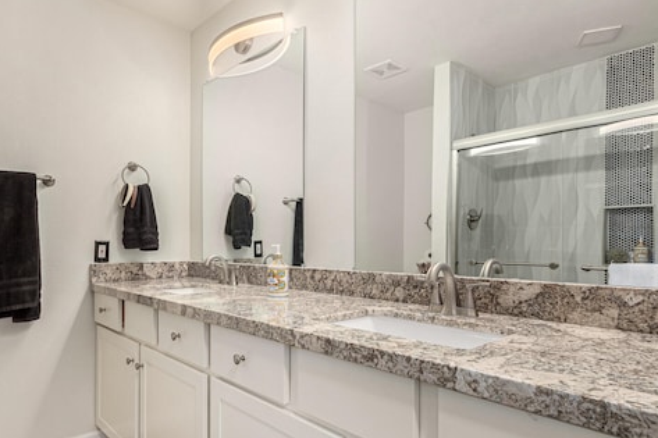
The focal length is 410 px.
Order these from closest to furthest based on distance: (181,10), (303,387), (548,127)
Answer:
(303,387)
(548,127)
(181,10)

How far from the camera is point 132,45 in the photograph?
2.28m

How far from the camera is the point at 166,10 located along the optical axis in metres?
2.31

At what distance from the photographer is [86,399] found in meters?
2.00

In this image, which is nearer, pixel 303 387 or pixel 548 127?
pixel 303 387

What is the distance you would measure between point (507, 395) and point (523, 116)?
2.77 ft

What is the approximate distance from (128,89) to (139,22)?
1.28 ft

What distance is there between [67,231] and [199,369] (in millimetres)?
1209

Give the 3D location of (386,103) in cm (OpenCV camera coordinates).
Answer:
(20, -41, 154)

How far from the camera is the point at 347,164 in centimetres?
167

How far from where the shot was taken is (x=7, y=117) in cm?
184

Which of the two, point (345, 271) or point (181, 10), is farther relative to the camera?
point (181, 10)

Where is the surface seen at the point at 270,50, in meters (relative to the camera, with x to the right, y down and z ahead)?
(-0.28, -0.79, 2.00)

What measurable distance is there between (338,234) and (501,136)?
2.33 feet

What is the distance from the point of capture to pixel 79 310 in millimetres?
2006

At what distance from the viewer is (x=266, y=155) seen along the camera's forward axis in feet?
6.64

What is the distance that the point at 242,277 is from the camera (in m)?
2.03

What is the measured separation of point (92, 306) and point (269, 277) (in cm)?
113

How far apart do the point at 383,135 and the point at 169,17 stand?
1616 mm

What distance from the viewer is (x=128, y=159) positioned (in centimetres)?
222

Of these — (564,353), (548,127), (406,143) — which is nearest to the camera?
(564,353)

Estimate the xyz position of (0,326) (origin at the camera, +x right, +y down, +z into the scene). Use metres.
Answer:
(-1.49, 0.49, 1.77)

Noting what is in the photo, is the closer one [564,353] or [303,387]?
[564,353]
